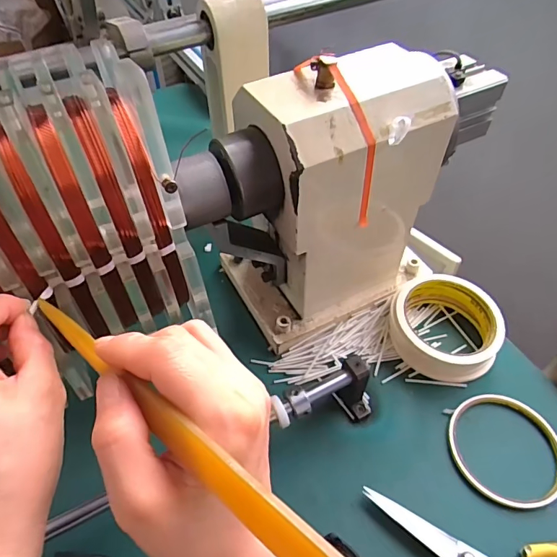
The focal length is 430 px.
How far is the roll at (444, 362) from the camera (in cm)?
38.8
